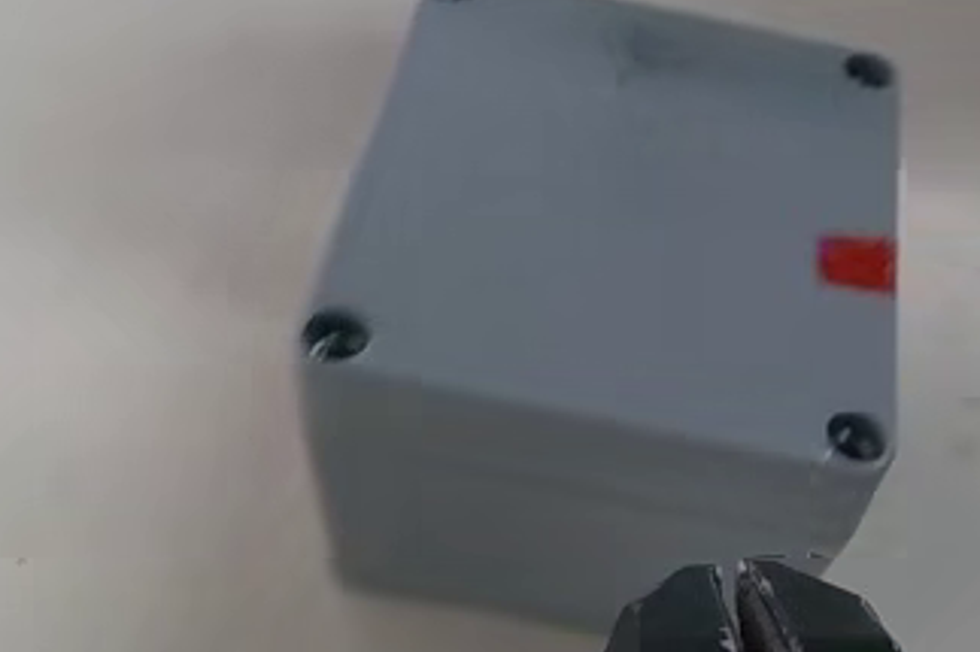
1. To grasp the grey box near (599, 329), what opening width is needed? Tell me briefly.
The grey box near (599, 329): about 70 millimetres.
